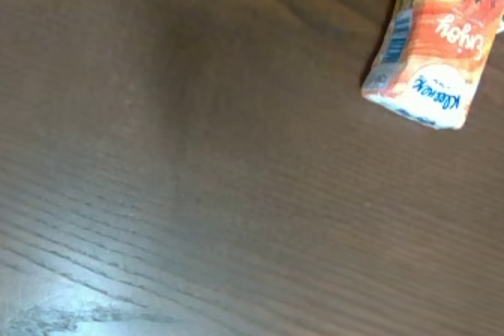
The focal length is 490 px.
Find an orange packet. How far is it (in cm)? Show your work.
Position in the image: (423, 80)
Endpoints: (388, 27), (485, 64)
Apparent size = √((485 - 388)² + (64 - 27)²) = 104 px
Real size ≈ 5.4 cm
Distance = focal length × real size / apparent size = 490 × 5.4 / 104 = 25.4 cm
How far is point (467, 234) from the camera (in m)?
0.304
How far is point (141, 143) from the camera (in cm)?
26.6
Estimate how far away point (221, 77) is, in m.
0.268
